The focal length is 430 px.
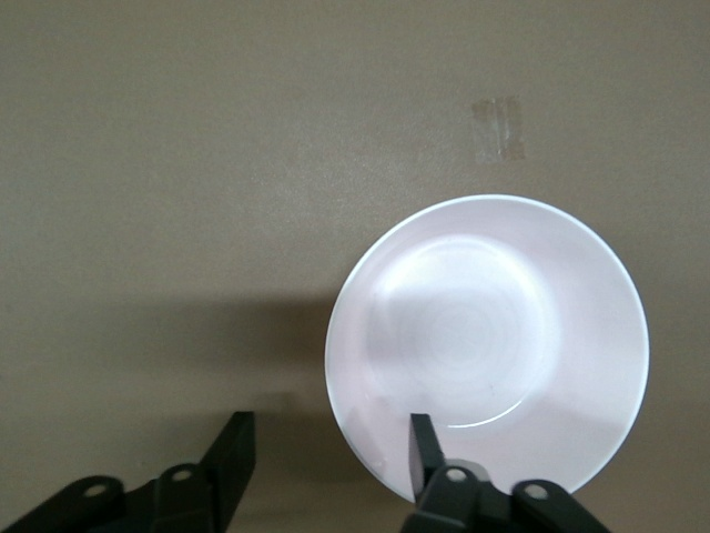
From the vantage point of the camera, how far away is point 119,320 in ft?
0.64

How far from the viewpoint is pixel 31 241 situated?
0.19 meters

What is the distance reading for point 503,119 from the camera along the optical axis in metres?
0.20

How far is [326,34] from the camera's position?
191mm

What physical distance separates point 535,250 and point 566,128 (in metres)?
0.06

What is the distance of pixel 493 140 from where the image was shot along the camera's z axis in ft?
0.65

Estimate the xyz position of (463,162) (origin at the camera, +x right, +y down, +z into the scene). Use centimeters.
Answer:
(4.8, -5.0, 19.7)

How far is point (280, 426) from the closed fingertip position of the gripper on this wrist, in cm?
4.4

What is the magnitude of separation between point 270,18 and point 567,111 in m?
0.14

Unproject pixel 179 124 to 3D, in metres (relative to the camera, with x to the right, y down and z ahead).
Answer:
(-0.080, -0.065, 0.191)

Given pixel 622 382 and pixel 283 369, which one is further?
pixel 283 369

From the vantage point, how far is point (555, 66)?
196 millimetres

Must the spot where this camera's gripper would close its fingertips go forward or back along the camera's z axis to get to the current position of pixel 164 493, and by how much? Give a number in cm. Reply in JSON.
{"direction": "back", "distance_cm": 5.9}

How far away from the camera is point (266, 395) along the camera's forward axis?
0.20 m

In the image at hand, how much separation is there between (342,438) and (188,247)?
0.11m

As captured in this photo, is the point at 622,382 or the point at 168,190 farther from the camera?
the point at 168,190

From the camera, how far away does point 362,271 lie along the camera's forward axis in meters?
0.17

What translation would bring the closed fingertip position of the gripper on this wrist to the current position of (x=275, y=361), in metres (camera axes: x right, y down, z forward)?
(-0.028, -0.021, 0.033)

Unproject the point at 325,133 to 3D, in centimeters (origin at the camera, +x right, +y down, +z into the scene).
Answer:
(-1.5, -6.2, 19.4)

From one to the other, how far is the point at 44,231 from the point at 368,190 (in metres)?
0.15

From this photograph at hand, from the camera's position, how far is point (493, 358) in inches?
7.83

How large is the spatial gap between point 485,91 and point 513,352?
120mm

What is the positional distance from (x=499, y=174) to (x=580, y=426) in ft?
0.37

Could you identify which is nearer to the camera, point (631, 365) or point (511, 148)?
point (631, 365)

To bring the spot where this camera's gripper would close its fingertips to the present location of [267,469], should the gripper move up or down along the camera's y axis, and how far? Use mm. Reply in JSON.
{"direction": "down", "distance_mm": 30}
